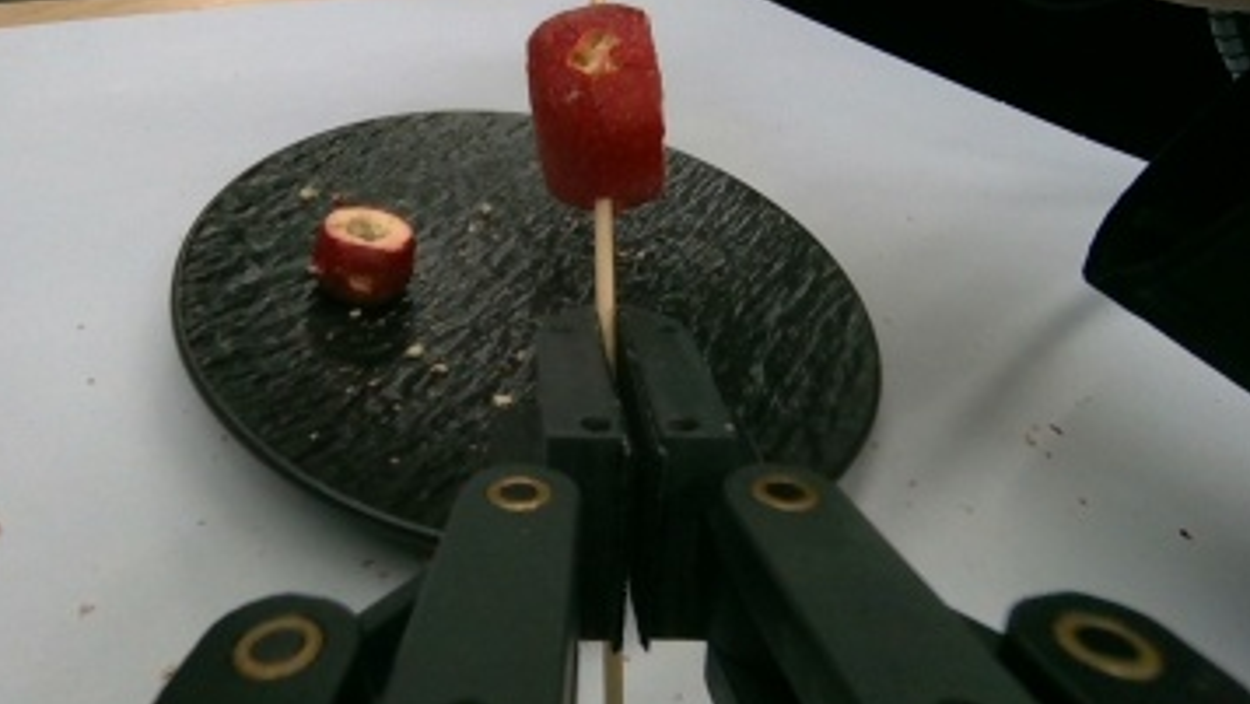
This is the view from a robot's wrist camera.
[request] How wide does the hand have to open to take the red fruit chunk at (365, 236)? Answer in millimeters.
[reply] 28 mm
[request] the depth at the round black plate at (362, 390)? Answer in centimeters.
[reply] 19.8 cm
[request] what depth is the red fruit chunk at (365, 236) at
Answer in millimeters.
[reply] 227 mm
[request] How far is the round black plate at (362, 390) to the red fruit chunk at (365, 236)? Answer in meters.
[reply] 0.053 m
